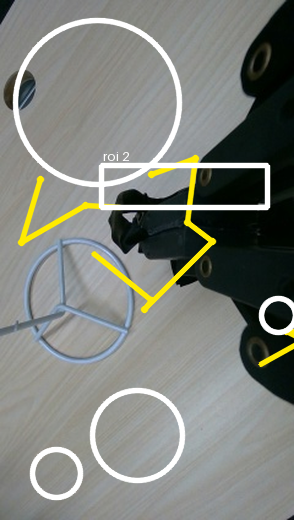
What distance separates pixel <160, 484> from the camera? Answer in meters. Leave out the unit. 0.265
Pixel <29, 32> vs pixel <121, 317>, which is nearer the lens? pixel <121, 317>
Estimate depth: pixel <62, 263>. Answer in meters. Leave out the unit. 0.287
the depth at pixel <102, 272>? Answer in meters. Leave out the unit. 0.286
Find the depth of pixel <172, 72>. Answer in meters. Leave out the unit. 0.265
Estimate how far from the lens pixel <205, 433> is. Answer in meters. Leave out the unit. 0.251
